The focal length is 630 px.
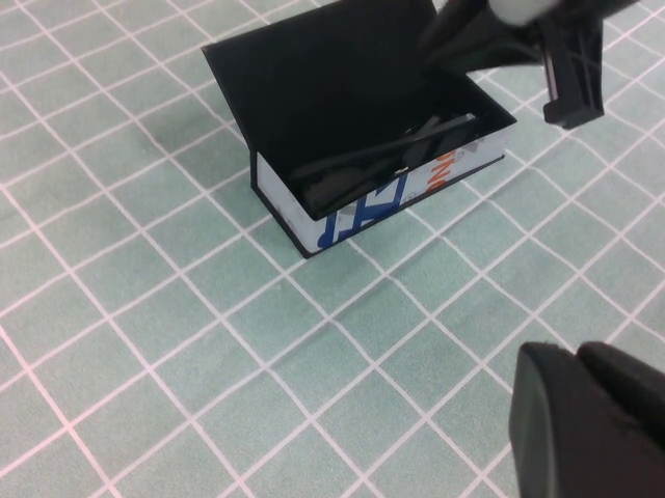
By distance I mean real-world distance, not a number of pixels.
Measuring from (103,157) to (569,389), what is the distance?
1.247 ft

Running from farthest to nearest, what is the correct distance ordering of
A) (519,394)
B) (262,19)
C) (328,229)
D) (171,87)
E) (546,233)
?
(262,19), (171,87), (546,233), (328,229), (519,394)

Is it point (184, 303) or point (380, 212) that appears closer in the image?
point (184, 303)

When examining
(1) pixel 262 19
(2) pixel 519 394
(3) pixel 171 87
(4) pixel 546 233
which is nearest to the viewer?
(2) pixel 519 394

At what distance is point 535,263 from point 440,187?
0.258 feet

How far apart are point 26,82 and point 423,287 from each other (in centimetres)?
31.2

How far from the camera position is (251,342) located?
1.149 ft

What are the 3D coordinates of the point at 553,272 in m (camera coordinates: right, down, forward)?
(0.140, 0.008, 0.394)

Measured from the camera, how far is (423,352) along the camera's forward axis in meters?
0.357

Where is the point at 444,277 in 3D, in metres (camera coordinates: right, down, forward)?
(0.071, 0.011, 0.385)

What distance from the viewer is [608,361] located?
0.333 ft

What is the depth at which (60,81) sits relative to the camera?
448 millimetres

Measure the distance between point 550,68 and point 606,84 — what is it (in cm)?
23.7

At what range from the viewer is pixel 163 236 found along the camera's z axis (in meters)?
0.384

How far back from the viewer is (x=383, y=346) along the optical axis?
35.6 centimetres

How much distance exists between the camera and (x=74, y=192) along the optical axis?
0.396 metres

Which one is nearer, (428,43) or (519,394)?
(519,394)

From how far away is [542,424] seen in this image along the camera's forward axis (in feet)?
0.266

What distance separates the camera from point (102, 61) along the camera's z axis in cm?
46.3

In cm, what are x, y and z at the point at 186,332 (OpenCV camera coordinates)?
(-7.9, 4.1, 35.0)

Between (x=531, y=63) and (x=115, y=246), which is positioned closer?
(x=531, y=63)

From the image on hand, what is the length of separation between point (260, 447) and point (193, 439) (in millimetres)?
34

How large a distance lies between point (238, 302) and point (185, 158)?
0.381 feet
